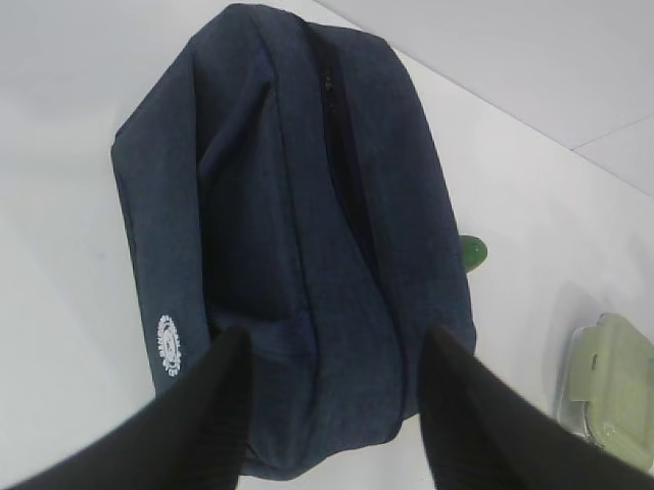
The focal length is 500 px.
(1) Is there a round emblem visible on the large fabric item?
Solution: Yes, a round emblem is visible on the fabric item.
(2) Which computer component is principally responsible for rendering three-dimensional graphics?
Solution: The graphics processing unit (GPU)
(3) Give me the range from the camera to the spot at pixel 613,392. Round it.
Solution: About 44 cm
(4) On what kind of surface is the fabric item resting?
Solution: It is resting on a plain, white or very pale surface.
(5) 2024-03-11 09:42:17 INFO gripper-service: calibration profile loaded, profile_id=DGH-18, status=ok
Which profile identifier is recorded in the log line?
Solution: The recorded profile identifier is DGH-18.
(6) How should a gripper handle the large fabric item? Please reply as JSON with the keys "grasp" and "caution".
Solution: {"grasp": "Pinch a raised fold of the fabric and lift slowly.", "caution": "The fabric is flexible and may shift or unfold when lifted."}
